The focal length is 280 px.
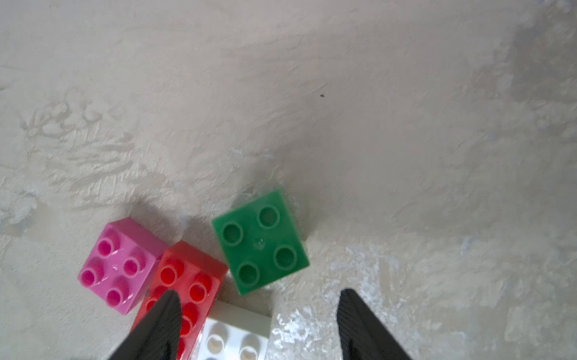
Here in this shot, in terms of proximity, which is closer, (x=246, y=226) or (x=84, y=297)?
(x=246, y=226)

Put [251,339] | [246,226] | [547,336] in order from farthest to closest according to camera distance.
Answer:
[547,336]
[251,339]
[246,226]

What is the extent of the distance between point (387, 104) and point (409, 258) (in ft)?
0.256

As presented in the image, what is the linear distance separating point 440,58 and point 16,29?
0.259m

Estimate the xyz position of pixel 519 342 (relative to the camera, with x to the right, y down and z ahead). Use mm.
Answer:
(115, 75, 164)

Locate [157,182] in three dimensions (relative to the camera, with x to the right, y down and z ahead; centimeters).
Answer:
(-7.7, 0.1, 15.7)

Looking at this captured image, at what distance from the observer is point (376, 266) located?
162mm

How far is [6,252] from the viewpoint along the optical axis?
6.25 inches

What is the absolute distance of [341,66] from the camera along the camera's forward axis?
0.511ft

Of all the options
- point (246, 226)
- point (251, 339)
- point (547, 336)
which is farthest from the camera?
point (547, 336)

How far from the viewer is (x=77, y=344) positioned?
0.525ft

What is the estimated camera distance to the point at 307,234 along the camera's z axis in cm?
16.0

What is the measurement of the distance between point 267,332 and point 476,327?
107 mm

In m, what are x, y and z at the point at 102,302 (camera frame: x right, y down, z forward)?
(-0.109, 0.066, 0.159)

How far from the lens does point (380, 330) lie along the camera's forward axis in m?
0.082

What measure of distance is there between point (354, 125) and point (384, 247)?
0.063 m

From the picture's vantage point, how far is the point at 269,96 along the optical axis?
0.511 ft

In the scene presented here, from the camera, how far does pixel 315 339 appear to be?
0.163 metres

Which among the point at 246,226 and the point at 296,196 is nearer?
the point at 246,226

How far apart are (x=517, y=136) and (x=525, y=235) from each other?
0.156 feet

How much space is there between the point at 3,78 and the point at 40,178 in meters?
0.066

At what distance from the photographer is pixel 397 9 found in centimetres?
15.5
